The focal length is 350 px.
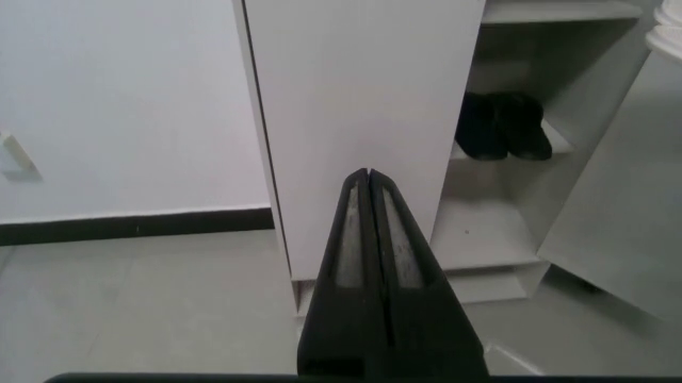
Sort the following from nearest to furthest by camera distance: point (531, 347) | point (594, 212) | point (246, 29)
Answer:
point (246, 29) < point (594, 212) < point (531, 347)

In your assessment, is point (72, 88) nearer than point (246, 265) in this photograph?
Yes

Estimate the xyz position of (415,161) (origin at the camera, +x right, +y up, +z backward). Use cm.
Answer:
(10.5, 5.0, -49.2)

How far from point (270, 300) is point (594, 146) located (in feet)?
2.211

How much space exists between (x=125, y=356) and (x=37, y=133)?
49.2cm

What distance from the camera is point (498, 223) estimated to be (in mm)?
753

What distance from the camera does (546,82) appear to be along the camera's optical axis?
0.655 metres

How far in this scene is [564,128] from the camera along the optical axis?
24.15 inches

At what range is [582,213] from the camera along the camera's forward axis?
0.580 meters

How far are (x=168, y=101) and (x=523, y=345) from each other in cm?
87.2

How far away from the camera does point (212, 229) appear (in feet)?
2.954

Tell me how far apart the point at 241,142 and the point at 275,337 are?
1.380 ft

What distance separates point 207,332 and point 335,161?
1.633 feet

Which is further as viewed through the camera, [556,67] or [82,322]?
[82,322]

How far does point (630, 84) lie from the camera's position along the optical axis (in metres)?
0.472

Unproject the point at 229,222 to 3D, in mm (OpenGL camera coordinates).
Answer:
(-283, -67, -893)

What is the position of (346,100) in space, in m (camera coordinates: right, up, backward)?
(0.008, 0.115, -0.419)

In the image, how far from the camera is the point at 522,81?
730 mm

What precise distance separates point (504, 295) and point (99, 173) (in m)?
0.950

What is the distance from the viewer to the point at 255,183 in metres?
0.837

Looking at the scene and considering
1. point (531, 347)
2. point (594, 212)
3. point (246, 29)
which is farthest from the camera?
point (531, 347)

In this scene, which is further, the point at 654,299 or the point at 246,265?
the point at 246,265

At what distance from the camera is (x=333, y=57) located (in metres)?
0.383
